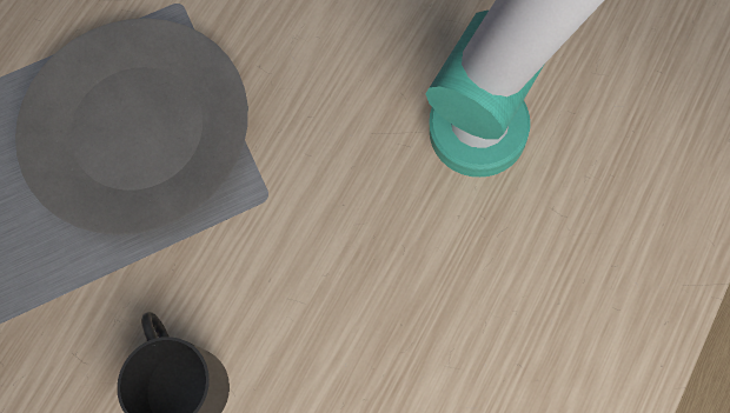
So how far away from us is the surface at <168, 142> in this picture? 94.8cm
From this vantage point, how far off is the surface at <35, 142>? 94.7cm
the depth at the mug at pixel <171, 382>? 87.0cm
Compute the depth of the surface at <171, 345> in camera coordinates. 83.6cm
What's the as-the-crow-flies distance from the mug at pixel <171, 382> to the surface at <477, 88>? 43.8cm
Tell me: the surface at <95, 115> or the surface at <551, 26>, which is nearer the camera? the surface at <551, 26>
